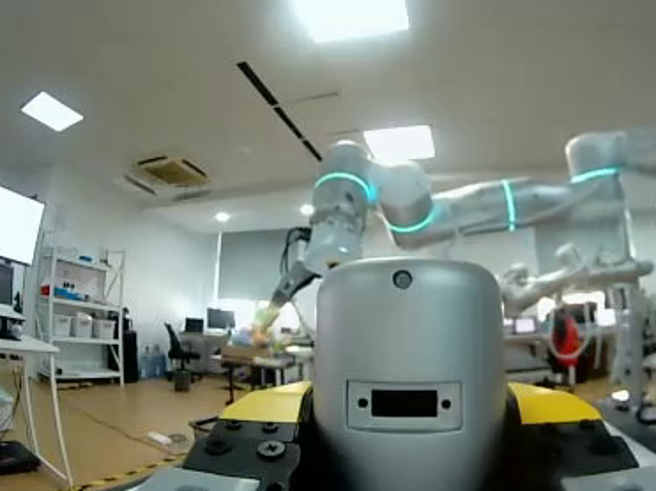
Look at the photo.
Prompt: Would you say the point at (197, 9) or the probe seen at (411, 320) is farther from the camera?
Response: The point at (197, 9)

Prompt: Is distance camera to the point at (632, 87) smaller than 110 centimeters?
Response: No

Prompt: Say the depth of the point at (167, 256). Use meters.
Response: 5.388 meters

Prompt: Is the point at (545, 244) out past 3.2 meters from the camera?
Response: Yes

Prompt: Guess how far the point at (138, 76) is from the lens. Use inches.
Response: 96.5 inches

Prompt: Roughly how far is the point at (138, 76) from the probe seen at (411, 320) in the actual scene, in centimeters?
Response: 311.3 centimeters

